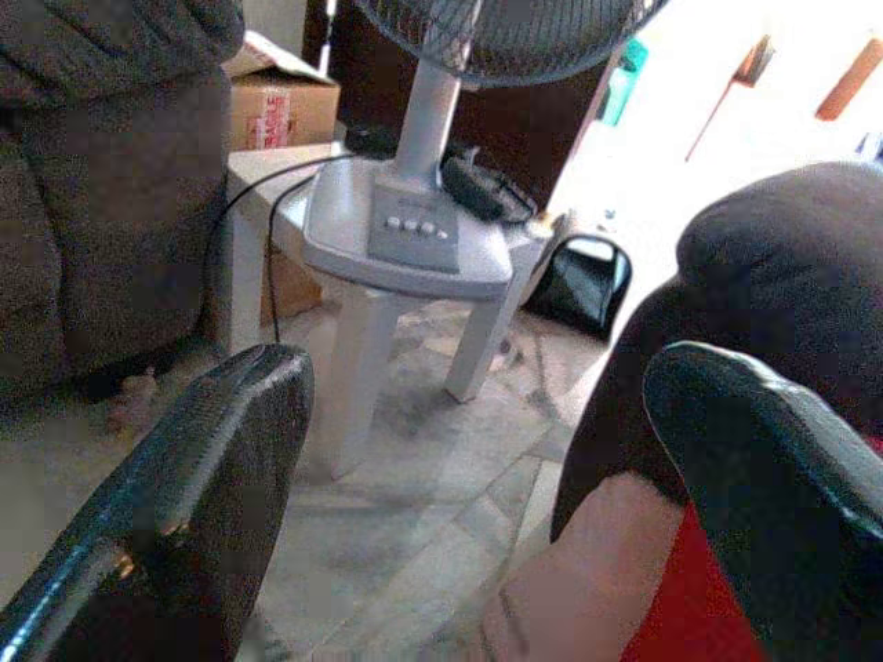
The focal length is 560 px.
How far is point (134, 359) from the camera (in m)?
0.816
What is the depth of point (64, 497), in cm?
72.2
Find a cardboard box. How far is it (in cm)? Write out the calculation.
Pixel: (283, 99)
Edges: (279, 49), (287, 145)
Span in pixels = √((287 - 279)² + (145 - 49)²) = 96 px
Real span ≈ 14.2 cm
Depth = focal length · real span / span in pixels = 560 · 14.2 / 96 = 82.8 cm
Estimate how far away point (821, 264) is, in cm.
41.3
